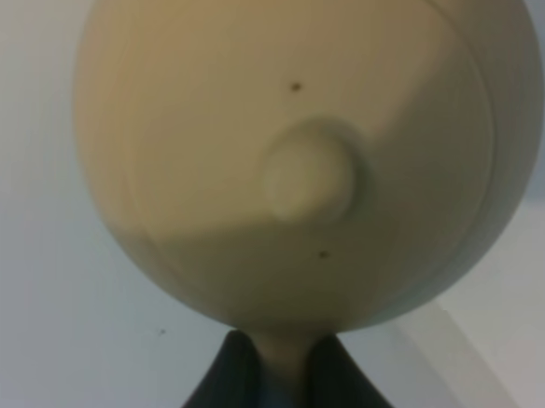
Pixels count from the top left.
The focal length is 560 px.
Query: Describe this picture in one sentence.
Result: A rounded cream-coloured object with a raised knob in the middle is seen close up against a pale surface, with dark gripper fingers at the bottom edge.
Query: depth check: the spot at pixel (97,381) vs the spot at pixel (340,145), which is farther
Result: the spot at pixel (97,381)
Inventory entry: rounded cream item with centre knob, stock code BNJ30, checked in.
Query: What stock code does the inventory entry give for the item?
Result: The stock code is BNJ30.
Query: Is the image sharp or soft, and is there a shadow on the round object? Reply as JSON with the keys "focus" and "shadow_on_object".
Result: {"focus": "soft", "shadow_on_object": true}
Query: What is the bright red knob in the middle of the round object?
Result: The knob is cream, not red.
